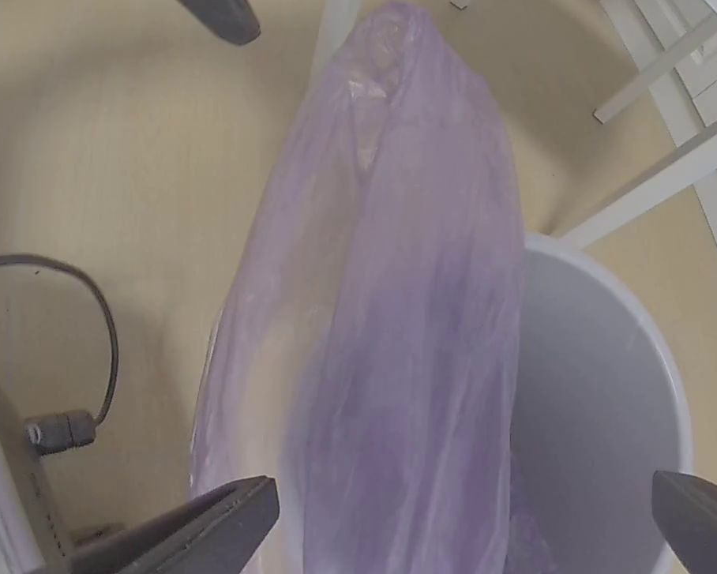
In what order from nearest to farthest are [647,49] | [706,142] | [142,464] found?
[706,142] → [142,464] → [647,49]

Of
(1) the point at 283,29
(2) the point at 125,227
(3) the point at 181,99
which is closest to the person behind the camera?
(2) the point at 125,227

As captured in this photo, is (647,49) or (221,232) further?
(647,49)

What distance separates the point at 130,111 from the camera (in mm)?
436

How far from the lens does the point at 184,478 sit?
0.35m

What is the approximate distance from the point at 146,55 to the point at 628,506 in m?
0.67

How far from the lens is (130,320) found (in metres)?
0.38

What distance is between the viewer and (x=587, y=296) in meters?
0.21

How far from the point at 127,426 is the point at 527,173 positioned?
0.56 meters

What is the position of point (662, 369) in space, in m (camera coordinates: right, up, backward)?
(0.177, -0.052, -0.196)

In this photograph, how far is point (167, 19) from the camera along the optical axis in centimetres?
48.7

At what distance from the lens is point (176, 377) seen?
0.37m

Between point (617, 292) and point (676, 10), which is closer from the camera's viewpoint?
point (617, 292)

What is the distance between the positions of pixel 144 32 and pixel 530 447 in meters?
0.66

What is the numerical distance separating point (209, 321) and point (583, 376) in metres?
0.33

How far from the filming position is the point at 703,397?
18.80 inches

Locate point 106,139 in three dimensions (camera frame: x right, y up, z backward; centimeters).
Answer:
(-28.8, 15.8, -42.1)

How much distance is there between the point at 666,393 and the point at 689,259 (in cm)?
54.4

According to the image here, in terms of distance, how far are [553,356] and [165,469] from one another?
343 mm

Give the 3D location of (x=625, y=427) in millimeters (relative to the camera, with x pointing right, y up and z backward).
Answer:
(168, -94, -219)

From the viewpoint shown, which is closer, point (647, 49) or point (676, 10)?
point (676, 10)

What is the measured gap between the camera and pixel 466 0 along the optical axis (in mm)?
605

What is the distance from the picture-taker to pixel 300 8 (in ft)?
1.77
